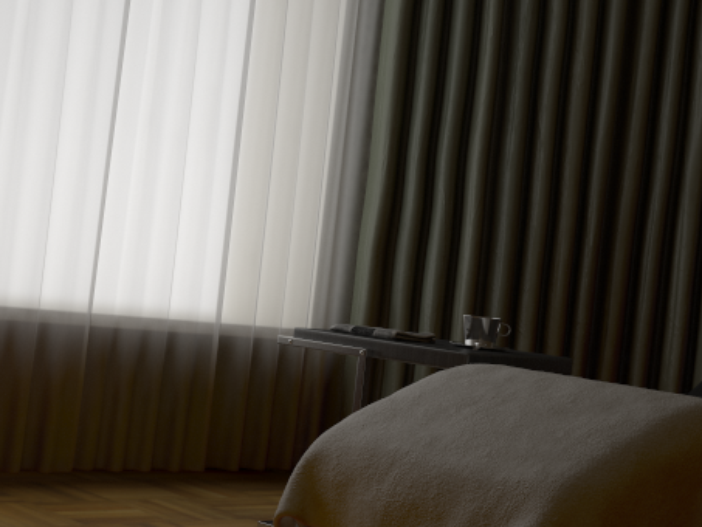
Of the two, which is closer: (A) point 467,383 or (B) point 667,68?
(A) point 467,383

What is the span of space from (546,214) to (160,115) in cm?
128

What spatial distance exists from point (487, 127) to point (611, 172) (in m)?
0.44

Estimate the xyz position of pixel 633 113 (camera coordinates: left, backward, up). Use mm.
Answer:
(-880, -4432, 473)

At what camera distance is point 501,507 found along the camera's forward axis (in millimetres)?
2320

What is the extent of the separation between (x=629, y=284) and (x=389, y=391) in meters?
0.85

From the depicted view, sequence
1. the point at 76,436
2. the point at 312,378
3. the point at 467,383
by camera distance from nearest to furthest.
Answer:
the point at 467,383 < the point at 76,436 < the point at 312,378

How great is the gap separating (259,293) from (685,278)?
1333 millimetres

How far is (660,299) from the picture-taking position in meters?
4.51

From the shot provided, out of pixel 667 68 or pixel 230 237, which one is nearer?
pixel 230 237

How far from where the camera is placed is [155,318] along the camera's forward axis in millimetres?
3930

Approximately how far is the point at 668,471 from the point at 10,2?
6.81 ft

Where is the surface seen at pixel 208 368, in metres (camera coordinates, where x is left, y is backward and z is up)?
(0.42, -4.06, -0.31)

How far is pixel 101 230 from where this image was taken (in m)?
3.76

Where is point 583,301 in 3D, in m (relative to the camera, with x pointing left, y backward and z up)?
(-0.72, -4.41, -0.12)

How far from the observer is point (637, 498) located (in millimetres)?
2369

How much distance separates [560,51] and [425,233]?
2.32 ft

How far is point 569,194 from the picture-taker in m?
4.39

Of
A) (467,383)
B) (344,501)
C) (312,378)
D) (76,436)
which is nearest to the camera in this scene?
(344,501)

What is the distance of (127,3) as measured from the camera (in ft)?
12.4

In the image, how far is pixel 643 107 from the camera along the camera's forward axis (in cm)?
442

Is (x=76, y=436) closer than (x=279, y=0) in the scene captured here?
Yes

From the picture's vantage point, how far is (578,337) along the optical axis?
4.41 metres
